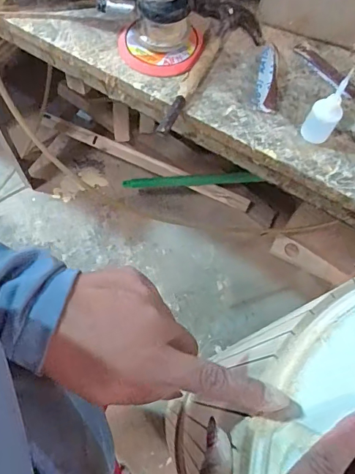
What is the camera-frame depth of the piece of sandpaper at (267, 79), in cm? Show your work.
Opposite edges: (266, 45), (266, 113)
Real span across the view ≈ 8.8 cm
Apparent span = 113 - 45 = 68 px
Focal length ≈ 420 px
Depth = focal length * real span / apparent span = 420 * 8.8 / 68 = 54.4 cm
